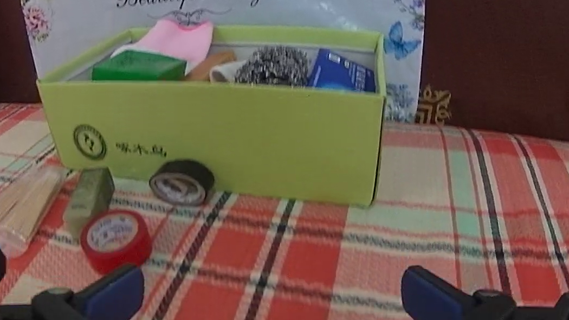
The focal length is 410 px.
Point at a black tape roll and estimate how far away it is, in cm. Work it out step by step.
Pixel: (181, 181)
Opposite edges: (150, 179), (213, 184)
Apparent span = √((213 - 150)² + (184 - 179)²) = 63 px
True span ≈ 4.8 cm
Depth = focal length × true span / apparent span = 410 × 4.8 / 63 = 31.2 cm
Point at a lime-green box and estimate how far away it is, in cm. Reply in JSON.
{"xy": [265, 139], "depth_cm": 27.4}
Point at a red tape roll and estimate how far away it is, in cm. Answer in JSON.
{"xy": [114, 240], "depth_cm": 24.3}
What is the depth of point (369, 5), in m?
0.358
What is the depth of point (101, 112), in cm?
29.6
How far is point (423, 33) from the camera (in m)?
0.360
